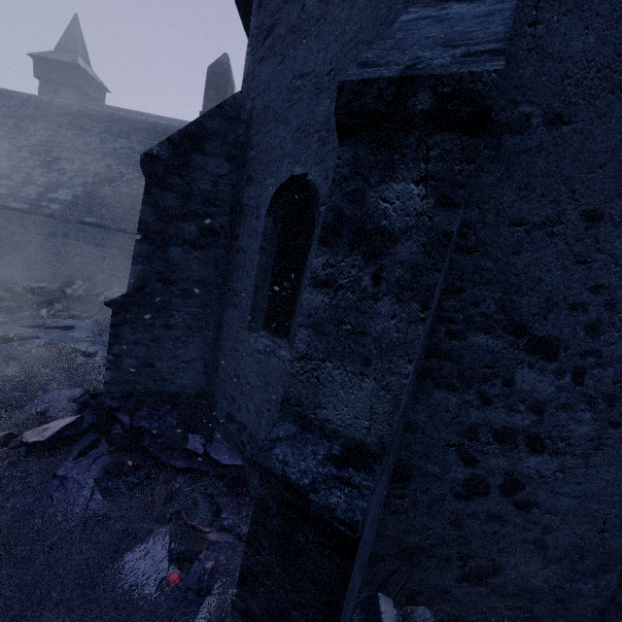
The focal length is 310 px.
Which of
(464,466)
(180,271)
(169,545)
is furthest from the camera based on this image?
(180,271)

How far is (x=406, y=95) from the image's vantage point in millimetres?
1330

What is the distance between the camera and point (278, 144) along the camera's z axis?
364 cm

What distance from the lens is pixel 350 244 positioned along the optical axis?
1538 millimetres

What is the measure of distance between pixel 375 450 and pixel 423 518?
1.76 metres

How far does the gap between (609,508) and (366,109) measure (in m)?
3.70

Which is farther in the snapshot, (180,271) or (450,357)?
(180,271)

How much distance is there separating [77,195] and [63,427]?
13.6 m

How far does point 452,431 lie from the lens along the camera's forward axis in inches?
99.8

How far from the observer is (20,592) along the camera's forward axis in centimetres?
248

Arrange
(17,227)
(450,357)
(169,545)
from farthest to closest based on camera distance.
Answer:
(17,227), (169,545), (450,357)

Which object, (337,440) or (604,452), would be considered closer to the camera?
(337,440)

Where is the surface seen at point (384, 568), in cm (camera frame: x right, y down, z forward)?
(65, 229, 277)

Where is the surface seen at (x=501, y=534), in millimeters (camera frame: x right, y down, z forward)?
(1662, 1941, 2707)

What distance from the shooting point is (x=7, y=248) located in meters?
13.0

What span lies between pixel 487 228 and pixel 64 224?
625 inches

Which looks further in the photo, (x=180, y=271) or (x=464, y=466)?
(x=180, y=271)

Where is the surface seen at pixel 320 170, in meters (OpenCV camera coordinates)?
(0.09, -1.38, 3.06)

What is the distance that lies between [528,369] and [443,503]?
1333 millimetres

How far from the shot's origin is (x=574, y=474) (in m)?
2.61

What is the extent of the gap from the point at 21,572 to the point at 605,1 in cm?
602

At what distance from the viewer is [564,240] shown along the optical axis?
7.44 feet

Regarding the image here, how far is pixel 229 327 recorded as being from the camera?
4.43 meters
